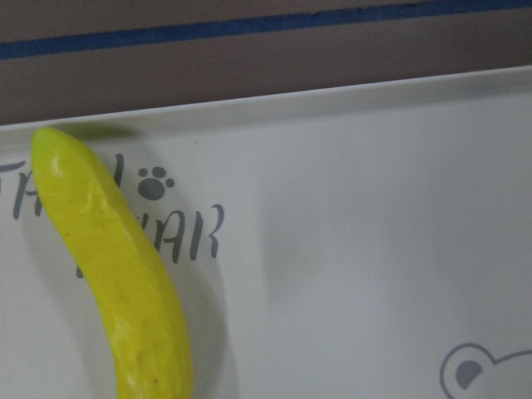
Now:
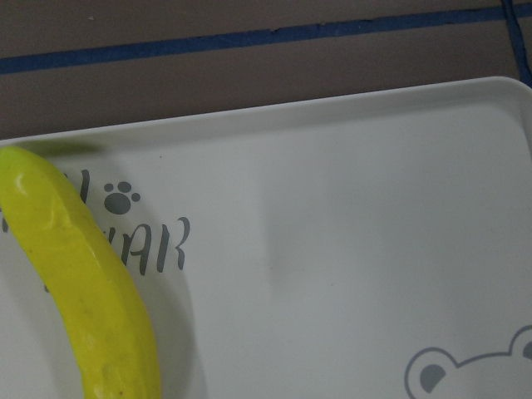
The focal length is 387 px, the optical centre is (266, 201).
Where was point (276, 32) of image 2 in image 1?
[315, 15]
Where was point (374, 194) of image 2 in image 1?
[413, 185]
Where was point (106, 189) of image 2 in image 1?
[140, 174]
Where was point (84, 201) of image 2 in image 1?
[118, 186]
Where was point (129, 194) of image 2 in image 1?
[163, 180]
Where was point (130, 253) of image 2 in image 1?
[163, 239]
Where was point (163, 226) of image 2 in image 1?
[197, 213]
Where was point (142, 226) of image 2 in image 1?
[176, 213]
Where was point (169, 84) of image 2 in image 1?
[204, 68]
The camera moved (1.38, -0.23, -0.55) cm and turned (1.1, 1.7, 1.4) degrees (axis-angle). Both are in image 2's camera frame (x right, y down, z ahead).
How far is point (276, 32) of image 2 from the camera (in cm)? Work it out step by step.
Same point in image 1: (315, 15)
Lens distortion: small
Corrected for the turn = (315, 15) rotated by (-1.1, -1.7, -1.4) degrees = (299, 24)
Parallax in x = 299 − 276 = 23 px
Pixels from centre = 299 − 266 = 33 px
Depth = (focal length × move right − pixels from centre × move ahead) ÷ parallax = (387 × 1.38 − 33 × (-0.55)) ÷ 23 = (534.06 − (-18.15)) ÷ 23 = 552.21 ÷ 23 = 24.0 cm
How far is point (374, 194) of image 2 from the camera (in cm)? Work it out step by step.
Same point in image 1: (413, 185)
Lens distortion: small
Corrected for the turn = (413, 185) rotated by (-1.1, -1.7, -1.4) degrees = (400, 189)
Parallax in x = 400 − 374 = 26 px
Pixels from centre = 400 − 266 = 134 px
Depth = (focal length × move right − pixels from centre × move ahead) ÷ parallax = (387 × 1.38 − 134 × (-0.55)) ÷ 26 = (534.06 − (-73.7)) ÷ 26 = 607.76 ÷ 26 = 23.4 cm
